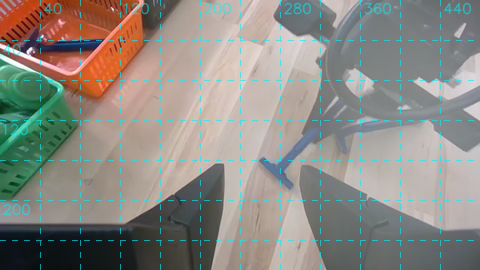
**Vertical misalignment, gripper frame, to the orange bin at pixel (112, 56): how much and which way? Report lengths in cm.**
up 4.9 cm

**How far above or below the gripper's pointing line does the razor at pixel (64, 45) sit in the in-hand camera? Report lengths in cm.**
up 6.0 cm

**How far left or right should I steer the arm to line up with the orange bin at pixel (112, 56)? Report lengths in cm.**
left 14.2 cm

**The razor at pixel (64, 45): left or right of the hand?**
left

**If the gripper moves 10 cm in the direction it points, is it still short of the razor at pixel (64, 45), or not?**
yes

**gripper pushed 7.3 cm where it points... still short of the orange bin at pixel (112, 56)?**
yes

